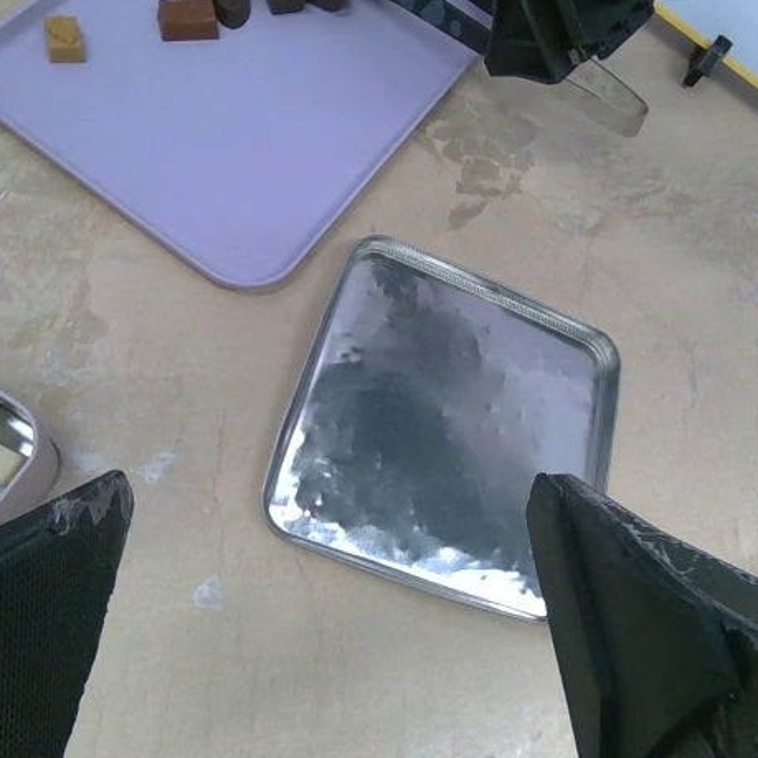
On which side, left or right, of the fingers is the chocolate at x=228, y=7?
left
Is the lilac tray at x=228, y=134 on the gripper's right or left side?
left
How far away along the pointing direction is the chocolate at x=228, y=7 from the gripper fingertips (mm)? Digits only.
390
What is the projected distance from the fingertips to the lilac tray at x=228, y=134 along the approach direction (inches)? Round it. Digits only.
12
